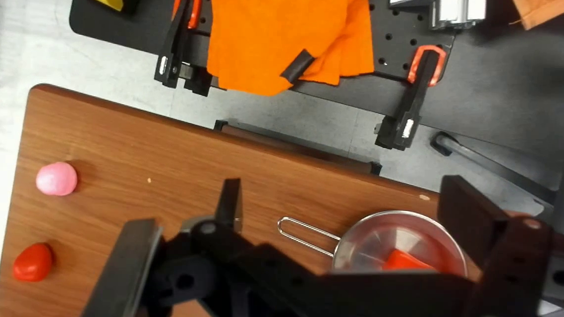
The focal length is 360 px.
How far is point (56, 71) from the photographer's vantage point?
132.1 centimetres

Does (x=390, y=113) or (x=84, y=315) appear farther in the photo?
(x=390, y=113)

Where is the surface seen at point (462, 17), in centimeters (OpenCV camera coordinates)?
(16.7, -13.1, 33.6)

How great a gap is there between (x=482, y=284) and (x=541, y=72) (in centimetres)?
37.8

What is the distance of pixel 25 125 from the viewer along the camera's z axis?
46.7cm

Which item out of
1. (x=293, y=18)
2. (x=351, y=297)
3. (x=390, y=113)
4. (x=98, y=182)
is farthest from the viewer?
(x=98, y=182)

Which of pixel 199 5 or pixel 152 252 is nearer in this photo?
pixel 152 252

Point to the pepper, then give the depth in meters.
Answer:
(404,261), 0.387 meters

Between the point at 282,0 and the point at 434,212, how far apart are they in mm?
276

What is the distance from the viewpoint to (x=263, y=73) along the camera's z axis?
38.9 centimetres

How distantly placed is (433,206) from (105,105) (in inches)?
16.01

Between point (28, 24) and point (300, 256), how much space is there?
4.706 ft

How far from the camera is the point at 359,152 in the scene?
1.189 metres

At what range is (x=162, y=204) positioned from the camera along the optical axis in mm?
449

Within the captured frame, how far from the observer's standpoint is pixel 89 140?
1.498 ft

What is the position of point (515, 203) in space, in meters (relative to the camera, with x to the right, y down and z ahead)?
(0.716, 0.137, 1.133)

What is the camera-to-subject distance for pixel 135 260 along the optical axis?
3.83 inches

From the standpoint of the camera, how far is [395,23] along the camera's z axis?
0.375 meters
